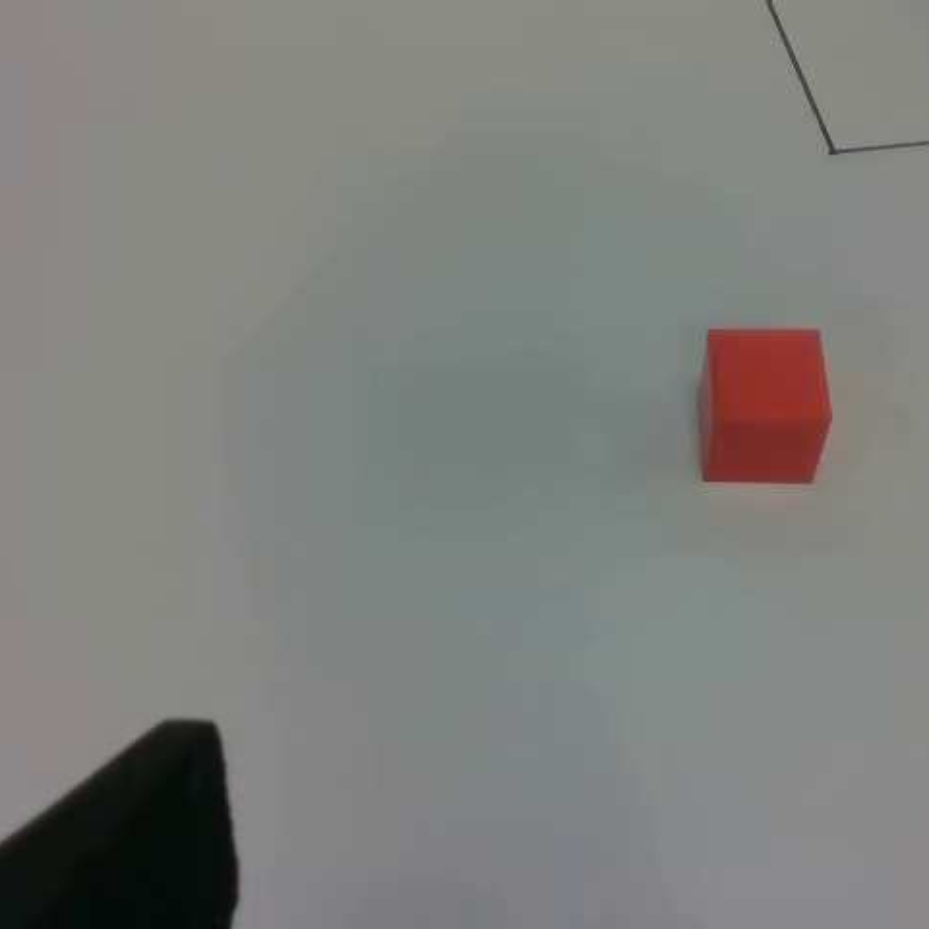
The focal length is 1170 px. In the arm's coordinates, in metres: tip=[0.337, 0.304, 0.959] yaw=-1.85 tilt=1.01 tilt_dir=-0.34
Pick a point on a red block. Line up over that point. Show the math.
Red block: at (763, 401)
Spot straight below the gripper: below the image
Gap right in the image ≈ 0.072 m
Gap up in the image ≈ 0.190 m
Image right, in the arm's axes = (cos(yaw), sin(yaw)) = (cos(-1.85), sin(-1.85)) = (-0.276, -0.961)
Image up, in the arm's axes = (-sin(yaw), cos(yaw)) = (0.961, -0.276)
Move = gap right × image right + gap up × image up = 0.072 × (-0.276, -0.961) + 0.190 × (0.961, -0.276) = (0.163, -0.122) m
Target = tip + move = (0.337, 0.304) + (0.163, -0.122) = (0.500, 0.182) m
Length of the move = √(0.163² + (-0.122)²) = 0.204 m
Already lined up (within 0.02 m)? 0.204 ≥ 0.02, so no
